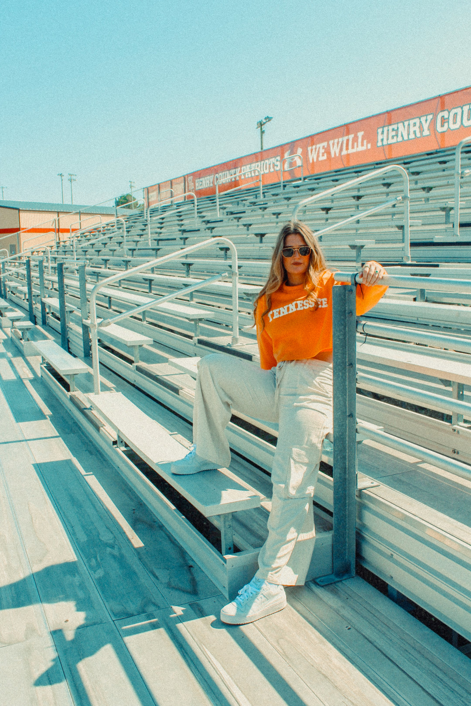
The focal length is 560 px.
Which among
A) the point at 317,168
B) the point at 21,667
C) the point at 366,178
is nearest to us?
the point at 21,667

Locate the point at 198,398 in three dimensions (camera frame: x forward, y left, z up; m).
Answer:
(2.26, 0.15, -0.18)

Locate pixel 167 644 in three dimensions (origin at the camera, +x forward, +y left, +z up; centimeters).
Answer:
(176, 21, -91)

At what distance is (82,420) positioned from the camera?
3.96 meters

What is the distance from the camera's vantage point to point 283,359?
2.13 meters

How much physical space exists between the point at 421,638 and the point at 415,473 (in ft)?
2.72

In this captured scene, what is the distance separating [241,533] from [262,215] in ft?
27.7

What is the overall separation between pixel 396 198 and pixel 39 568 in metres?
4.26

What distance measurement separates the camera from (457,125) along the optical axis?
9695mm

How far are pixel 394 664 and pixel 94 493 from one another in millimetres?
1766

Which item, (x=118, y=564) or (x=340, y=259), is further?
(x=340, y=259)

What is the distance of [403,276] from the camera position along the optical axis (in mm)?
1725

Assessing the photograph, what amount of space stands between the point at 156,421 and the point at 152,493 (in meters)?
1.18

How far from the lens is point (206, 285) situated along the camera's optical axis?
4.66m

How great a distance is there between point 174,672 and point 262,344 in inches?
47.1

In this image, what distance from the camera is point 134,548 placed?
236 cm

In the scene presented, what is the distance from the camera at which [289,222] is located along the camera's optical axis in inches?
87.7

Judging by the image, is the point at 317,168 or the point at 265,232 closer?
the point at 265,232

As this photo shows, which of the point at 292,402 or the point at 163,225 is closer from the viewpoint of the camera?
the point at 292,402

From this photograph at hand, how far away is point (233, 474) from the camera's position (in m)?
2.64

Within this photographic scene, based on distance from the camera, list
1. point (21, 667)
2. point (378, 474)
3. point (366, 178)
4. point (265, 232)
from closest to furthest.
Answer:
point (21, 667) < point (378, 474) < point (366, 178) < point (265, 232)

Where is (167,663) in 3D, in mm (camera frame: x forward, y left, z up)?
(1680, 202, -923)

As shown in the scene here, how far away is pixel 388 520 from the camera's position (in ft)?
6.28
